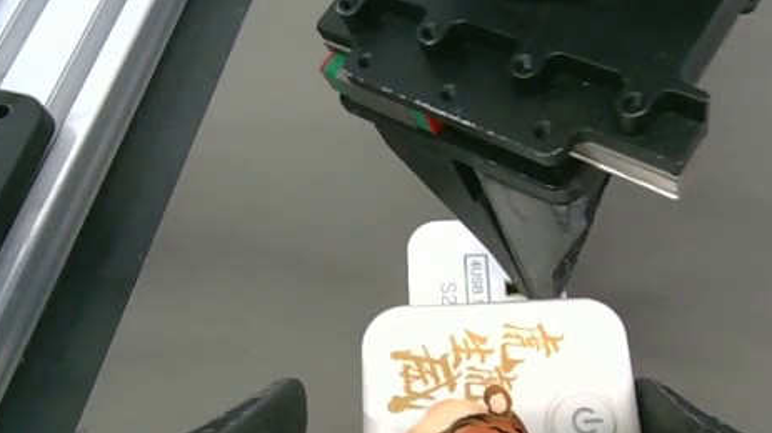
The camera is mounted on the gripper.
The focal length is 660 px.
Prompt: How much does the wrist need to advance for the fingertips to be even with the long white power strip seen at [452, 270]?
Response: 60 mm

Prompt: left/right distance from the fingertips to the long white power strip seen at [452, 270]
Response: 6 mm left

